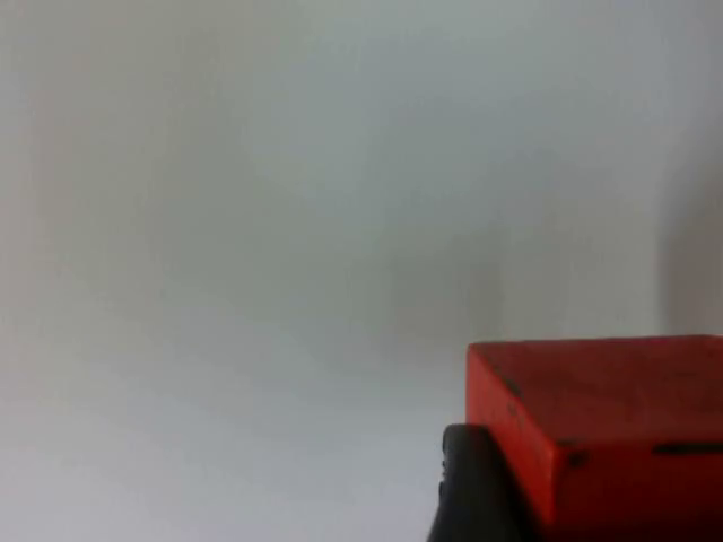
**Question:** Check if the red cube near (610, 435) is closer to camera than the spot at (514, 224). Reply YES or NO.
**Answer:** YES

